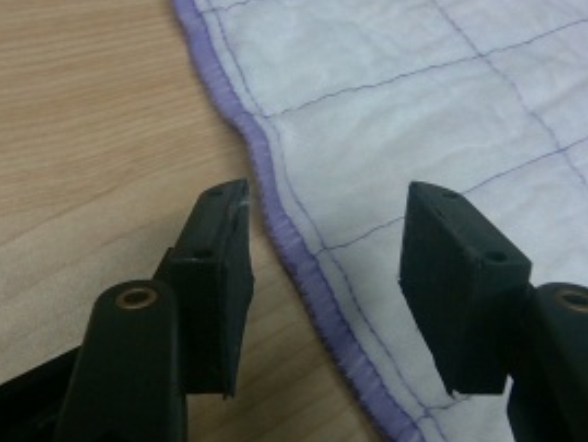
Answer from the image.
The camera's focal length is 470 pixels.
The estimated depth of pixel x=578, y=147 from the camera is 15.5 centimeters.
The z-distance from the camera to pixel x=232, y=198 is 9.3 centimeters.
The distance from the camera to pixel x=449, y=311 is 8.0 centimeters.
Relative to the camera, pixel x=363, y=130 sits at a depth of 14.4 centimeters.
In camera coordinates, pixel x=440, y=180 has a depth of 13.9 centimeters.
